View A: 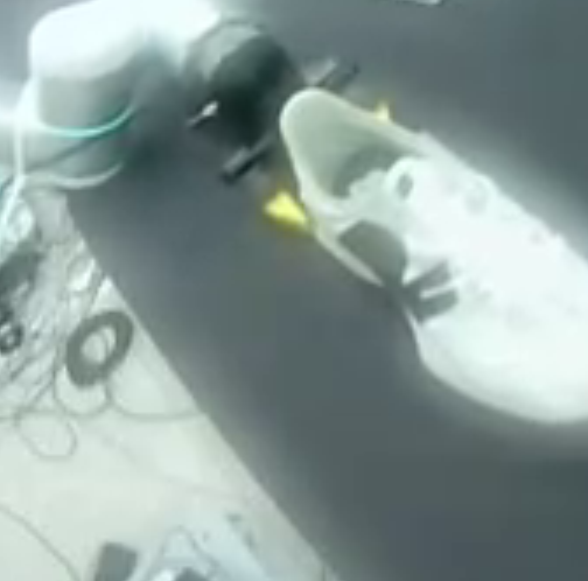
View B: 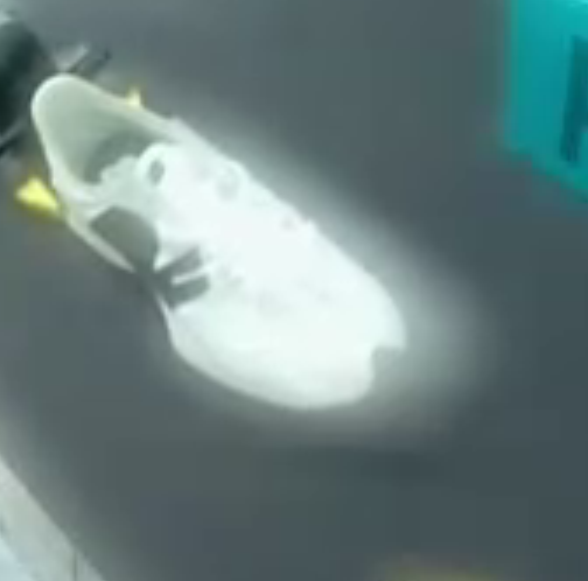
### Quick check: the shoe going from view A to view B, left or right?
left

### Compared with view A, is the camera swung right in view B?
yes

